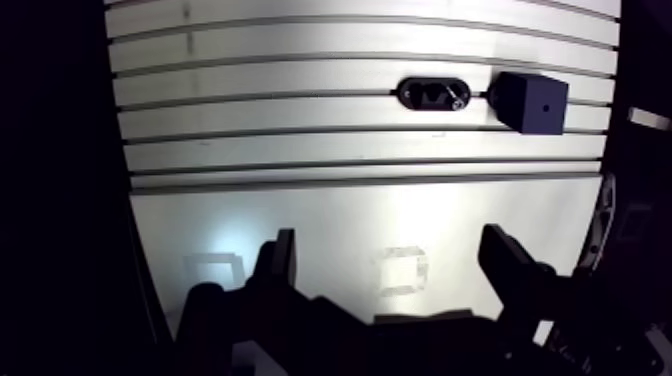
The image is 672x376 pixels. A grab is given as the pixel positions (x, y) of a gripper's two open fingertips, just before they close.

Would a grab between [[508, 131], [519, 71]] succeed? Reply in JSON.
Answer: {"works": true}

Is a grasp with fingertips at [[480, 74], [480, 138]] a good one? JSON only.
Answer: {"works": false, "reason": "misses"}

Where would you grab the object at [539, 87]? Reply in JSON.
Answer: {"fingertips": [[513, 133], [524, 70]]}

